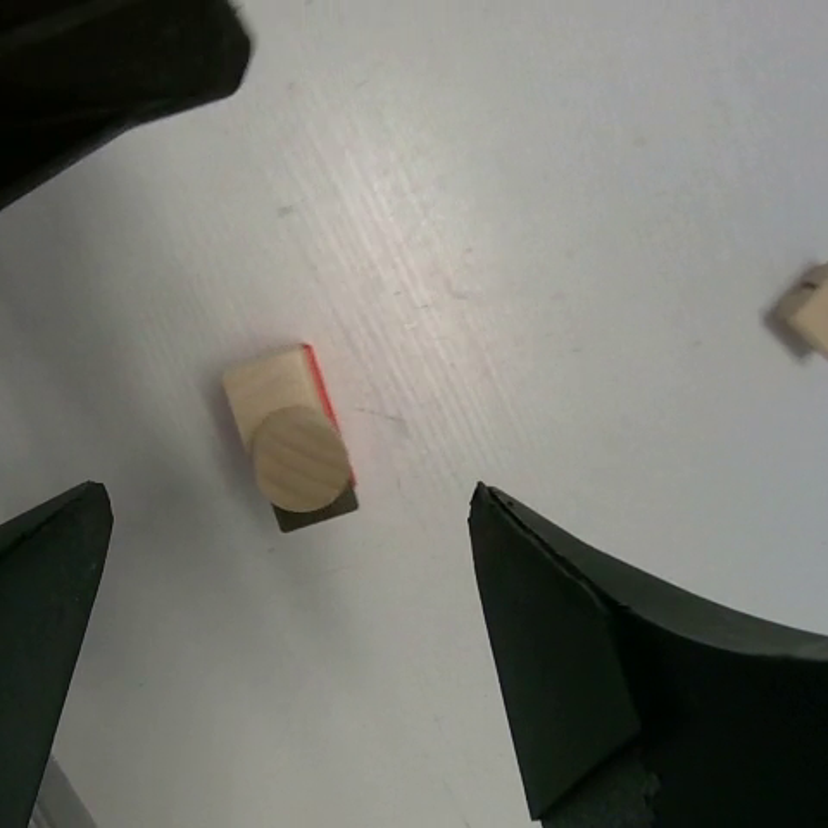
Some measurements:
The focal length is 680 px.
Query: Where is the beige cube located at (825, 309) left-right relative to the gripper fingers, and how far?
Result: 21.6 cm to the right
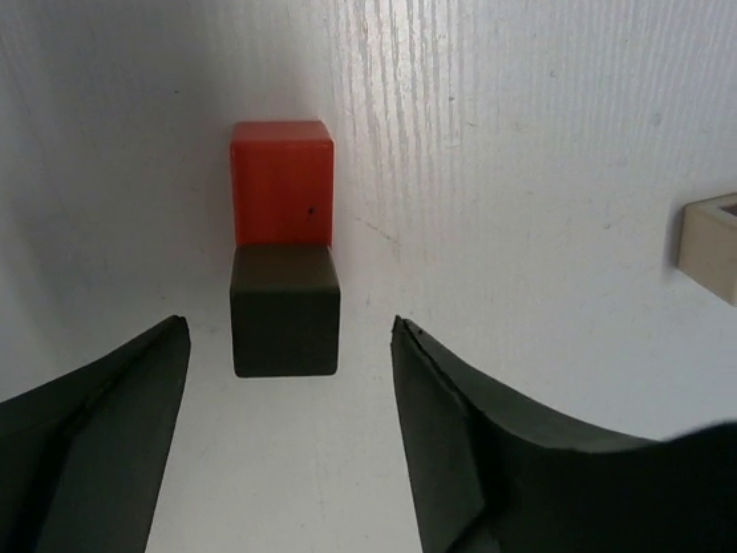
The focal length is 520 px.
Query: Where is the red-orange block located at (280, 157) left-right relative to the gripper fingers, and how far?
Result: 0.3 cm to the left
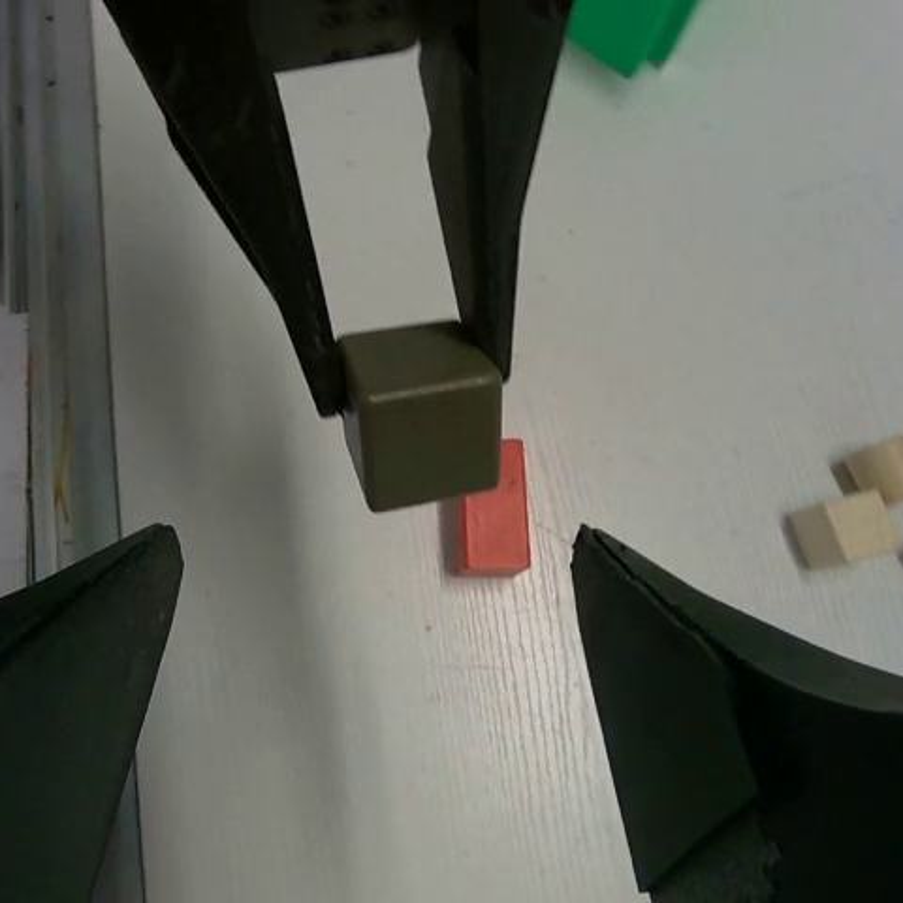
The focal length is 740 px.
Query: Where is the red-orange block located at (495, 544) left-right relative to the gripper fingers, and how far?
Result: 4.4 cm to the right
